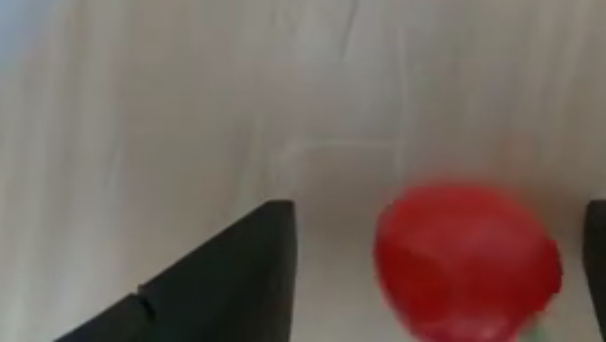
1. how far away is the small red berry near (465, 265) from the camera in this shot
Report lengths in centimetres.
I'd say 10.1 centimetres.
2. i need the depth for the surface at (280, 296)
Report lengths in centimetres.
9.6 centimetres or so.
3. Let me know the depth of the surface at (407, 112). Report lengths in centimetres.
Maybe 10.8 centimetres.
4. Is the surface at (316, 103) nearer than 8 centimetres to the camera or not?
No
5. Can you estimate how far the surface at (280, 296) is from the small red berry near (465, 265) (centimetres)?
I'd say 2.6 centimetres.
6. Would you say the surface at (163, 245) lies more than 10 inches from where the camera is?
No
